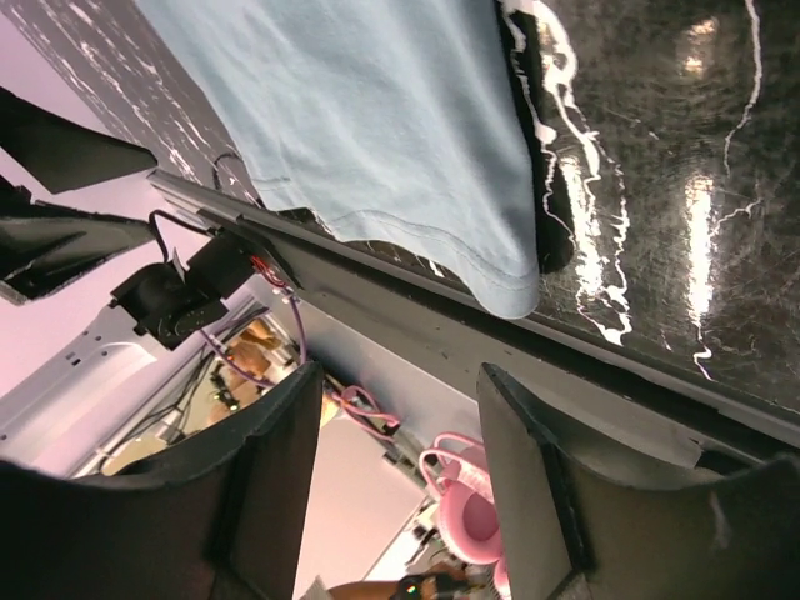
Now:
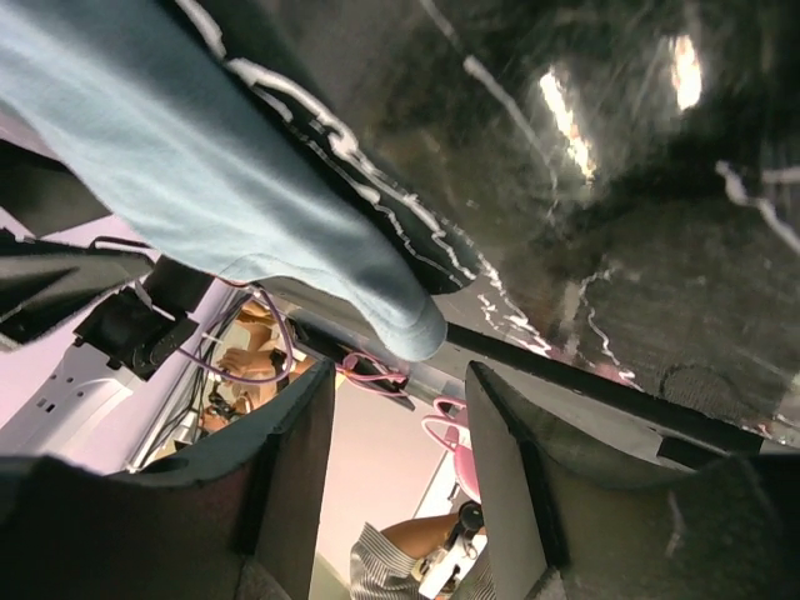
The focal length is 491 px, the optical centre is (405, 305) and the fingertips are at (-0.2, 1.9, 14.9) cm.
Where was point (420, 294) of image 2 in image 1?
[535, 252]
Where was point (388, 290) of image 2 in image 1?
[519, 233]
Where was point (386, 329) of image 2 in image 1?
[495, 279]
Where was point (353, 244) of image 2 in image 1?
[512, 178]
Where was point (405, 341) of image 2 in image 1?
[509, 293]
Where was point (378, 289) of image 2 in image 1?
[513, 228]
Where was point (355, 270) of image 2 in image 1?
[503, 205]
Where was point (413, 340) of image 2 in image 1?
[516, 293]
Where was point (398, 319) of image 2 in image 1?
[515, 266]
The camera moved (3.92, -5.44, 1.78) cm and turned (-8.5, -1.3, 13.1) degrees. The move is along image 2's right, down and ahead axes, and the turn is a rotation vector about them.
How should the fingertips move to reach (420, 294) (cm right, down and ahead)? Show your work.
Match in image 1: (535, 252)
Lens distortion: small
Corrected for the turn = (535, 252) rotated by (8.5, 1.3, -13.1) degrees = (527, 146)
Disparity in y = 146 - 294 = -148 px
Pixels from centre = 146 - 305 = -159 px
Depth = (focal length * move down - pixels from centre * move ahead) / disparity = (491 * (-5.44) - (-159) * 1.78) / (-148) = (-2671.04 - (-283.02)) / (-148) = -2388.02 / (-148) = 16.1 cm
Right of the camera = (x - centre x) * depth / focal length = (420 - 405) * 16.1 / 491 = 0.5 cm
Down from the camera = (y - centre y) * depth / focal length = (294 - 305) * 16.1 / 491 = -0.4 cm
Offset = (right, down, depth) - fingertips = (0.5, -0.4, 16.1) - (-0.2, 1.9, 14.9) = (0.7, -2.3, 1.2) cm
Between the fingers? no
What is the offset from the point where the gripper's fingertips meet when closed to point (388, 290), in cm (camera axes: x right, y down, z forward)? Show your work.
Match in image 1: (519, 233)
Lens distortion: small
Corrected for the turn = (519, 233) rotated by (8.5, 1.3, -13.1) degrees = (507, 130)
Disparity in y = 130 - 290 = -160 px
Pixels from centre = 130 - 305 = -175 px
Depth = (focal length * move down - pixels from centre * move ahead) / disparity = (491 * (-5.44) - (-175) * 1.78) / (-160) = (-2671.04 - (-311.5)) / (-160) = -2359.54 / (-160) = 14.7 cm
Right of the camera = (x - centre x) * depth / focal length = (388 - 405) * 14.7 / 491 = -0.5 cm
Down from the camera = (y - centre y) * depth / focal length = (290 - 305) * 14.7 / 491 = -0.4 cm
Offset = (right, down, depth) - fingertips = (-0.5, -0.4, 14.7) - (-0.2, 1.9, 14.9) = (-0.3, -2.3, -0.2) cm
Between the fingers? no
